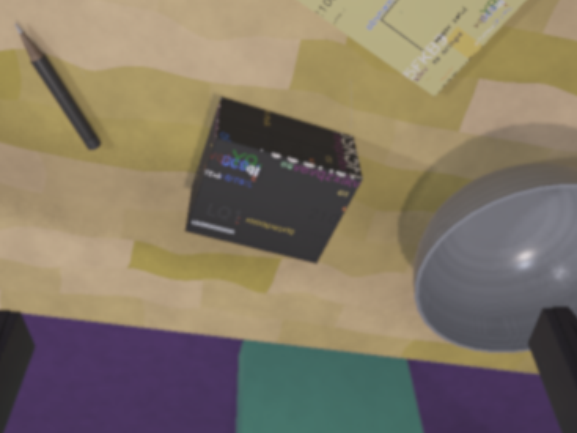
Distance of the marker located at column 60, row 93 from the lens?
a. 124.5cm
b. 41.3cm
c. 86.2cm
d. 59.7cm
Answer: b.
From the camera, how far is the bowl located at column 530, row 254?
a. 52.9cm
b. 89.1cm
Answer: a.
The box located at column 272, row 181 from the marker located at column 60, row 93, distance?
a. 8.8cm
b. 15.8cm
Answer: b.
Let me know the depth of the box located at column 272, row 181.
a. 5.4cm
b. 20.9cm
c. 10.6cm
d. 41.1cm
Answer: d.
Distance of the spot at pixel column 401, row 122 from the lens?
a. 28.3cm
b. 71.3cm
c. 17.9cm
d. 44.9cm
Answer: d.
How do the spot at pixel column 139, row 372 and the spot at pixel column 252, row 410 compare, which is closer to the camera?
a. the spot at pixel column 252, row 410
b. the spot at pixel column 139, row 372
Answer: a.
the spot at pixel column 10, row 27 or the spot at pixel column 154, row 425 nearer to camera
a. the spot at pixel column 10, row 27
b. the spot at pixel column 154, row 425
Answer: a.
